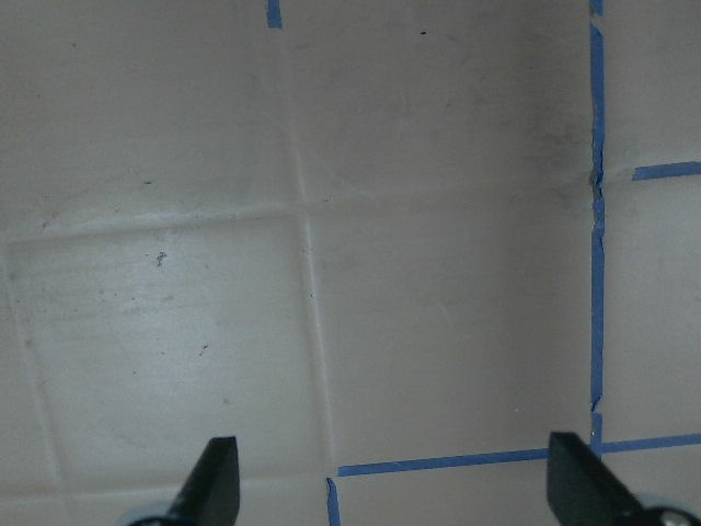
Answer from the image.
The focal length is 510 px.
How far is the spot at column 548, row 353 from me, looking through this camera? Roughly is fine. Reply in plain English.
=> The spot at column 548, row 353 appears at a camera distance of 42 cm.
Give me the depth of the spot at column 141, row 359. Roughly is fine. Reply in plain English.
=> In camera coordinates, the spot at column 141, row 359 has a depth of 43 cm.
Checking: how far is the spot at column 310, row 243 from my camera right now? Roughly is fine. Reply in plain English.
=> The distance from the camera to the spot at column 310, row 243 comes out to 40 cm.
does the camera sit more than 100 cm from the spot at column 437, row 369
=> no
